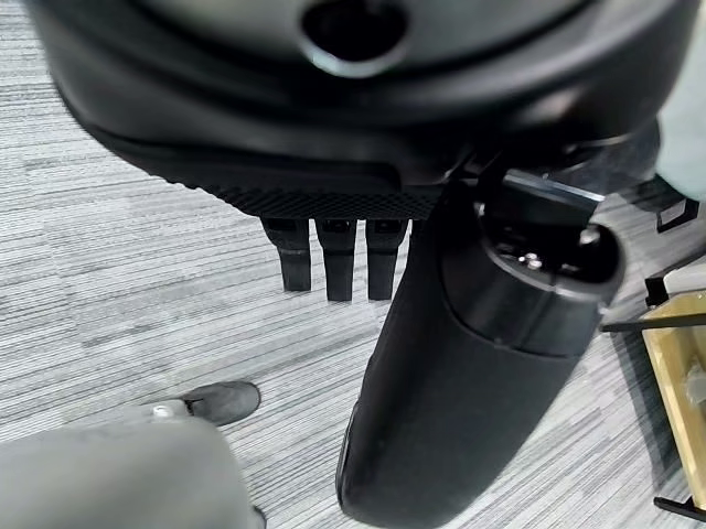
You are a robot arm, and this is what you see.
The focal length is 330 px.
Question: Find the real distance, not the image one, between point (339, 395) and point (22, 162). [centimetres]
Answer: 60.7

Question: So which is further, point (339, 395) or point (108, 332)?
Answer: point (339, 395)

Question: Depth to point (138, 287), please. [centimetres]
Answer: 51.7

Question: In terms of distance to the camera, which is greater: point (22, 162) or point (626, 377)?
Answer: point (626, 377)

Question: From the camera's point of view, which is nearer: point (339, 413) or point (79, 289)?
Answer: point (79, 289)

